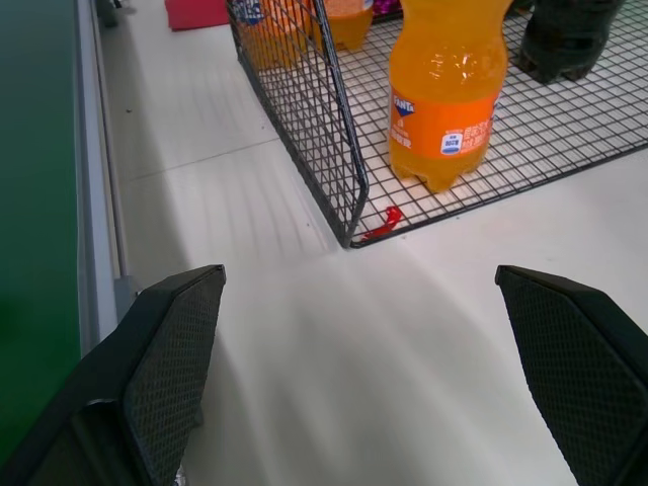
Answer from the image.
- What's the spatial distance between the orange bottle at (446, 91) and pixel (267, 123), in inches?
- Roughly 6.3in.
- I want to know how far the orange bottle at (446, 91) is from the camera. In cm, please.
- Depth: 20.1cm.
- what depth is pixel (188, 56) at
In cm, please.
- It's 39.5cm away.
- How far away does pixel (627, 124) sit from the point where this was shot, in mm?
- 292mm or so.
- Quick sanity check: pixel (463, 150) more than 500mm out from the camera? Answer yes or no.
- No.
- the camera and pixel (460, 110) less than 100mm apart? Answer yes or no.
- No.
